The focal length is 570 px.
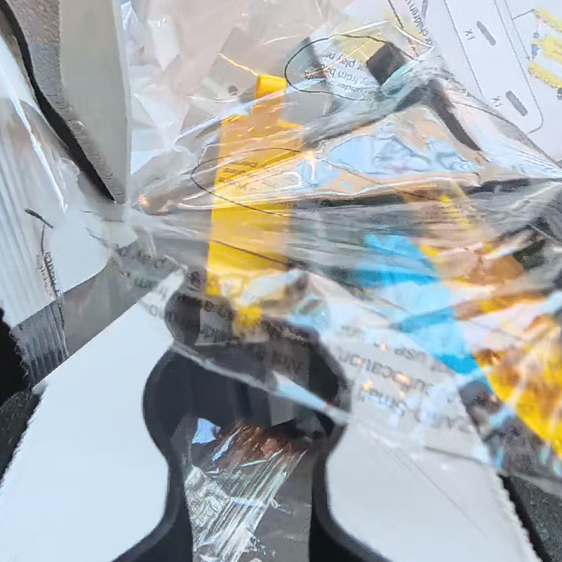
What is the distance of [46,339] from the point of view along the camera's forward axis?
0.100m

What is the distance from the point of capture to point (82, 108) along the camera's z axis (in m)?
0.103

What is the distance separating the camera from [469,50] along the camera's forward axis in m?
0.200

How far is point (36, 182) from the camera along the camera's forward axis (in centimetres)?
9.4

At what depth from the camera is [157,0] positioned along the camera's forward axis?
0.151 meters

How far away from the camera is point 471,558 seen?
0.217 feet

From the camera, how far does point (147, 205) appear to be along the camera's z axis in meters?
0.116

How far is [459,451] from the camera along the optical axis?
7.9 centimetres

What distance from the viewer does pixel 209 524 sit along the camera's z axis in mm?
160
